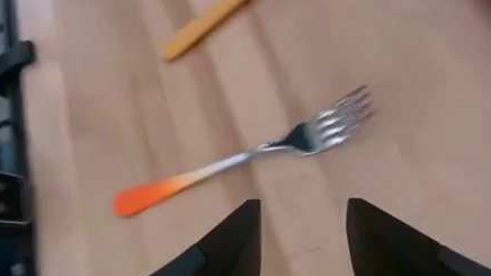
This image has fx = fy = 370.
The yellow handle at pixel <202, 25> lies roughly 231mm from the fingertips.
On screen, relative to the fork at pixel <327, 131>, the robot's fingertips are lower.
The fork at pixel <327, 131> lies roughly 142mm from the fingertips.
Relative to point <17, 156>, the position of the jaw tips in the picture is lower.
